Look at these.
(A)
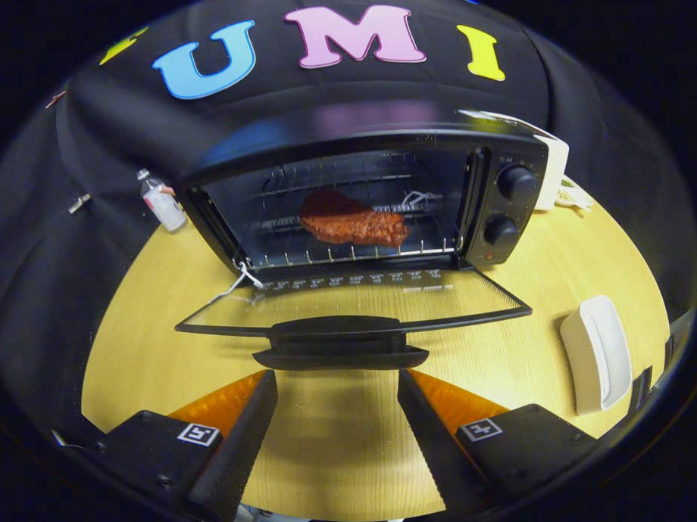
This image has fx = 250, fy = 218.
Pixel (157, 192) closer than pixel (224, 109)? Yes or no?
Yes
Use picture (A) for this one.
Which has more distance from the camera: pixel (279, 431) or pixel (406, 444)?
pixel (279, 431)
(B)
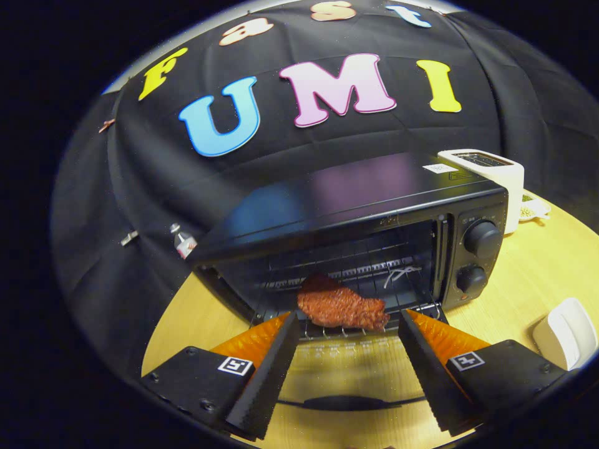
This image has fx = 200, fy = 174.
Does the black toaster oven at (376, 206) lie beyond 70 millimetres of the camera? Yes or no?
Yes
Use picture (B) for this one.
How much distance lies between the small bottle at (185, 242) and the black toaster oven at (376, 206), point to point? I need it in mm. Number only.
480
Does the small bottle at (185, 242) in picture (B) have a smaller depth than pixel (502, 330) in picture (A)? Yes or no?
No
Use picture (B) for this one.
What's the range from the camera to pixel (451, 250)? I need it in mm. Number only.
143
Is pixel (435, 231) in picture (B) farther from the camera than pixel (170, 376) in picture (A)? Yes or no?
No
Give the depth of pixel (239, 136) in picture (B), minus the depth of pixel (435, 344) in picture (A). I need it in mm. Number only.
416
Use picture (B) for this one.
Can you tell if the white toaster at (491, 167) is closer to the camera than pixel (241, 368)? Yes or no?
No
